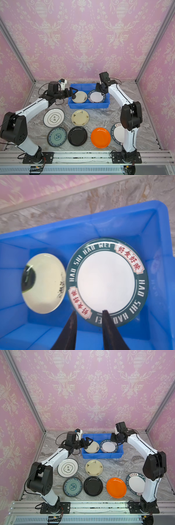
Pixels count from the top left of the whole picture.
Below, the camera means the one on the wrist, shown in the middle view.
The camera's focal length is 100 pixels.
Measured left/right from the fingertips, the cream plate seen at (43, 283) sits 128 mm to the left.
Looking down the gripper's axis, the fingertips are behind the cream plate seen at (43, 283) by 165 mm.
